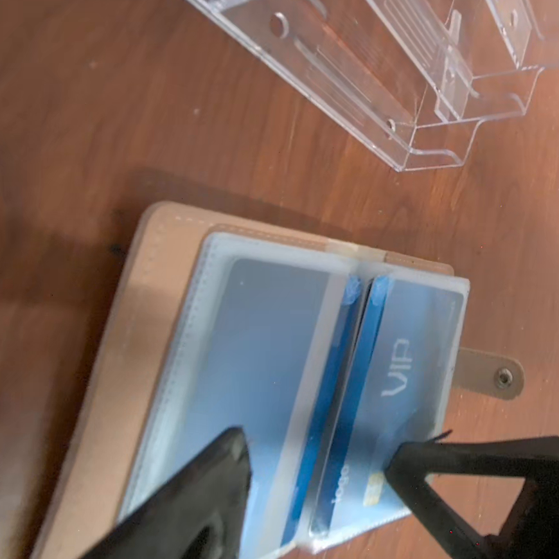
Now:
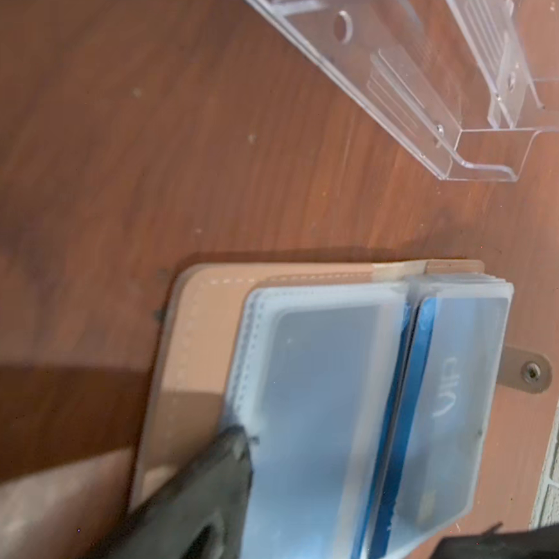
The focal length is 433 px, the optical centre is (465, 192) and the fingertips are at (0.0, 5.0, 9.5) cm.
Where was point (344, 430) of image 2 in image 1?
[289, 384]
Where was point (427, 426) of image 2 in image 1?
[377, 403]
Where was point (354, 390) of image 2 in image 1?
[301, 349]
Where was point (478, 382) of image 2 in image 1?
[432, 371]
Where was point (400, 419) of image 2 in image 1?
[348, 389]
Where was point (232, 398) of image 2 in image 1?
[183, 324]
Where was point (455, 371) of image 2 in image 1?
[407, 354]
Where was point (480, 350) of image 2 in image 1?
[434, 339]
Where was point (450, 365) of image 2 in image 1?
[402, 347]
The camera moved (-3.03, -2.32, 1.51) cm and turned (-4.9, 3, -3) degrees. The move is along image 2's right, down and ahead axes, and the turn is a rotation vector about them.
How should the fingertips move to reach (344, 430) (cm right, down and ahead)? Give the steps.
In image 1: (289, 384)
Lens distortion: small
Corrected for the turn = (289, 384) rotated by (4.9, -3, 3) degrees = (259, 335)
Shift in y = 335 - 430 = -95 px
Pixels from centre = 335 - 192 = 143 px
Depth = (focal length * move down - pixels from centre * move ahead) / shift = (433 * (-2.32) - 143 * 1.51) / (-95) = (-1004.56 - 215.93) / (-95) = -1220.49 / (-95) = 12.8 cm
Right of the camera ~ -3.6 cm
Down from the camera ~ 6.6 cm
Offset = (right, down, depth) - fingertips = (-3.6, 6.6, 12.8) - (0.0, 5.0, 9.5) = (-3.6, 1.6, 3.3) cm
Between the fingers? no
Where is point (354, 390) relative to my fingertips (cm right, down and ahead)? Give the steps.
In image 1: (301, 349)
Lens distortion: small
Corrected for the turn = (301, 349) rotated by (4.9, -3, 3) degrees = (272, 302)
Shift in y = 302 - 390 = -88 px
Pixels from centre = 302 - 192 = 110 px
Depth = (focal length * move down - pixels from centre * move ahead) / shift = (433 * (-2.32) - 110 * 1.51) / (-88) = (-1004.56 - 166.1) / (-88) = -1170.66 / (-88) = 13.3 cm
Right of the camera ~ -3.4 cm
Down from the camera ~ 5.7 cm
Offset = (right, down, depth) - fingertips = (-3.4, 5.7, 13.3) - (0.0, 5.0, 9.5) = (-3.4, 0.7, 3.8) cm
Between the fingers? no
